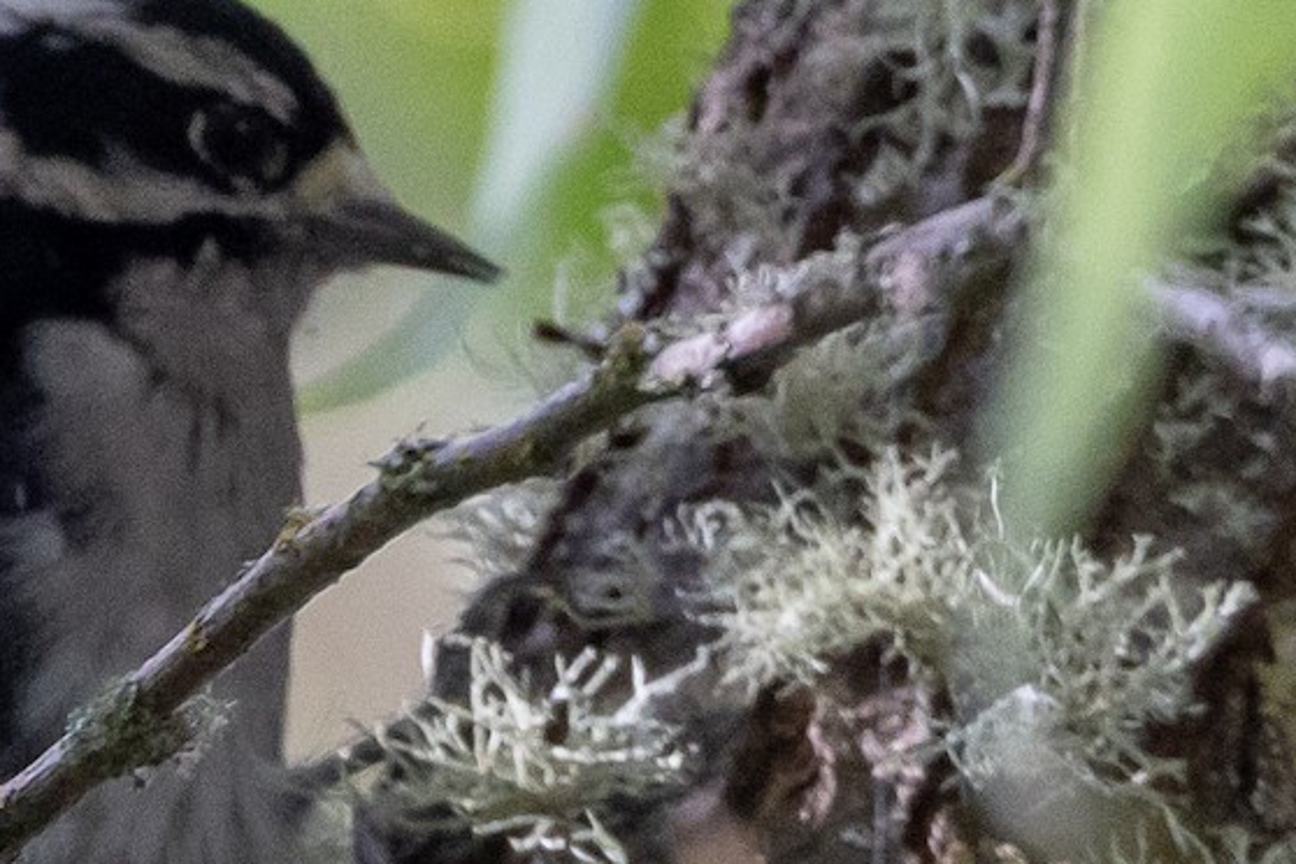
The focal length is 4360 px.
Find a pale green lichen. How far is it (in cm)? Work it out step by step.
Pixel: (967, 621)
Opposite edges: (700, 537), (1190, 684)
Span in pixels = √((1190 − 700)² + (684 − 537)²) = 512 px
Real span ≈ 3.9 cm
Distance from the camera = focal length × real span ÷ span in pixels = 4360 × 3.9 ÷ 512 = 33.2 cm
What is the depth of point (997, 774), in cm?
32.8
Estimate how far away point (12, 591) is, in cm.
40.6
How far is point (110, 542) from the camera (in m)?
0.413
